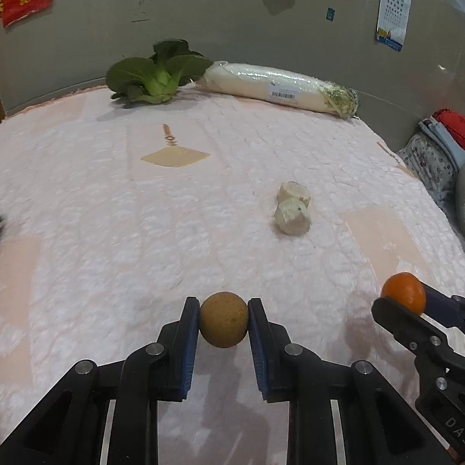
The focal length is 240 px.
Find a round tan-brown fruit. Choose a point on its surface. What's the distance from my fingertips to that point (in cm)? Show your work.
Where the fingertips would meet: at (221, 311), depth ≈ 13.1 cm
Round tan-brown fruit: at (224, 313), depth ≈ 10.5 cm
Ahead = object depth − fingertip depth = 10.5 − 13.1 = -2.6 cm
Right of the fingertips ≈ 0.1 cm
Down from the fingertips ≈ -0.6 cm
Total distance = √(ahead² + right² + down²) = √((-2.6)² + 0.1² + (-0.6)²) = 2.7 cm
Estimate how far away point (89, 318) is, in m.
0.142
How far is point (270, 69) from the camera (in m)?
0.325
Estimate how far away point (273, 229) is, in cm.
20.3
